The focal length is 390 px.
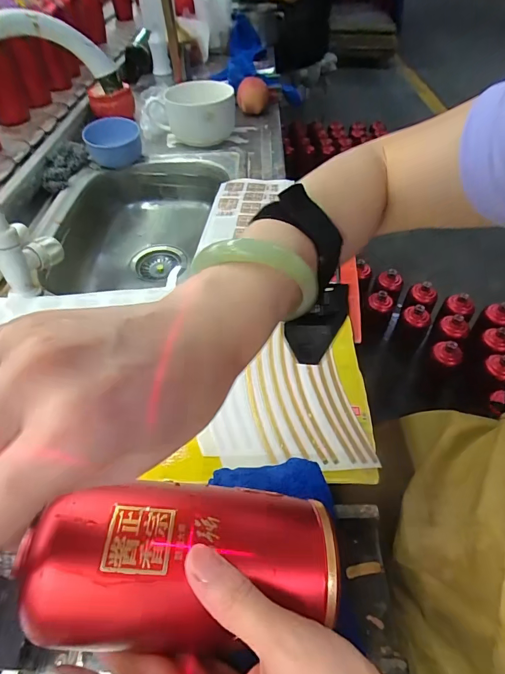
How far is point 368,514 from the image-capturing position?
293 millimetres

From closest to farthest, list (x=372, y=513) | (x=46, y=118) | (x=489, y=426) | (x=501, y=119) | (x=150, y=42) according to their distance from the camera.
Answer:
(x=501, y=119) < (x=372, y=513) < (x=489, y=426) < (x=46, y=118) < (x=150, y=42)

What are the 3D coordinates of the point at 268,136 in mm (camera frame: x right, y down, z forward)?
(37, -470, 908)

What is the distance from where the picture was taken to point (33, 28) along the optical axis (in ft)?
1.278

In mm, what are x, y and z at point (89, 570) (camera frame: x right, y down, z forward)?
(-80, 114, 188)

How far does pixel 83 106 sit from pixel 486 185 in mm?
976

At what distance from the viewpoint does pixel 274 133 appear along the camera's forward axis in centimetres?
91.5

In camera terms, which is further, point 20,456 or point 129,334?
point 129,334

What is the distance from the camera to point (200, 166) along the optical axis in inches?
32.26

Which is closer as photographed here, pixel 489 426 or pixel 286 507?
pixel 286 507

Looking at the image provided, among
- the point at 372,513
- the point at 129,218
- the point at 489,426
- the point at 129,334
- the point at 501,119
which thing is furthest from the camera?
the point at 129,218

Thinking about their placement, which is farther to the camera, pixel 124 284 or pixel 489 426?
pixel 124 284

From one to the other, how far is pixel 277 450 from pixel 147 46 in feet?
4.298

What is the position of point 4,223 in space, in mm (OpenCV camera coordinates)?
(-299, -137, 466)

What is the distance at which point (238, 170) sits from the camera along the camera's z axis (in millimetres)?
777

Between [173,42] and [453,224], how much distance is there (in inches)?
35.05

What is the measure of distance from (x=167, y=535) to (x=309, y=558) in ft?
0.280

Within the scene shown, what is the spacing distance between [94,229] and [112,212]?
54 mm

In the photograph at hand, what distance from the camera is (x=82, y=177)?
0.750 m

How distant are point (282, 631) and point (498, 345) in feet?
3.632

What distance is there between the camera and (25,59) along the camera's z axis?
84.8cm

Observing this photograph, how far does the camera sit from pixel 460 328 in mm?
1051

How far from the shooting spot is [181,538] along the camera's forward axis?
0.200 meters
